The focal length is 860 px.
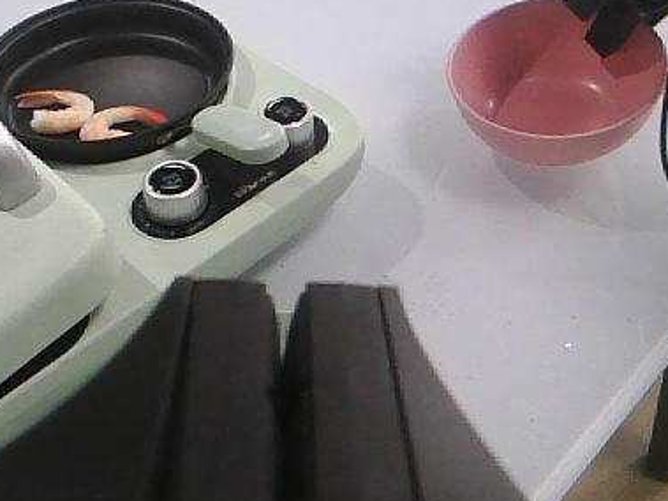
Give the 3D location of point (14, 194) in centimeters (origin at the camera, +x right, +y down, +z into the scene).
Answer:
(-15.0, -2.6, 40.0)

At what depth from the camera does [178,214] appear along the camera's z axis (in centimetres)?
46.0

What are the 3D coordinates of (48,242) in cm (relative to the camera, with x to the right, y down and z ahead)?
(-13.0, -0.3, 39.2)

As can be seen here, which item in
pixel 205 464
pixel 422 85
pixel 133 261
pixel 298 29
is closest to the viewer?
pixel 205 464

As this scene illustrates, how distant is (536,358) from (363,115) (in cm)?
23.0

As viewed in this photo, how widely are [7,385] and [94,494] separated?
0.35 metres

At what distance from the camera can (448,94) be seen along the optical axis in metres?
0.64

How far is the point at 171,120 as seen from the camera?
0.51 m

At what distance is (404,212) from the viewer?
0.56 metres

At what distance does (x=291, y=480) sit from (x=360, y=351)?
0.076 ft

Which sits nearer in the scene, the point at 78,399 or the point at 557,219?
the point at 78,399

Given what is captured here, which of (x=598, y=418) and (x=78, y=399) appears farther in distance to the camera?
(x=598, y=418)

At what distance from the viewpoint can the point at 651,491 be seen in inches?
51.34

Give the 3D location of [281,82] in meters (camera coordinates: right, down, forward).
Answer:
(-0.034, -0.110, 0.557)

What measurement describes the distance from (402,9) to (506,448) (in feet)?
1.35

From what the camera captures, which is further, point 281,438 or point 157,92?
point 157,92

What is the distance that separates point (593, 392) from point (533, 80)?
229mm

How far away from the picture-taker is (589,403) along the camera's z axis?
18.30 inches

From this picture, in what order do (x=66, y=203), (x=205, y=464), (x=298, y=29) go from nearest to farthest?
(x=205, y=464) < (x=66, y=203) < (x=298, y=29)

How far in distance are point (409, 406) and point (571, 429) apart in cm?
38.8

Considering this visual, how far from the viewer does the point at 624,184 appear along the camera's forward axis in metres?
0.57

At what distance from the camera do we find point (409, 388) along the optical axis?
0.306ft

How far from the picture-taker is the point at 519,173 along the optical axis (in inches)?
22.99
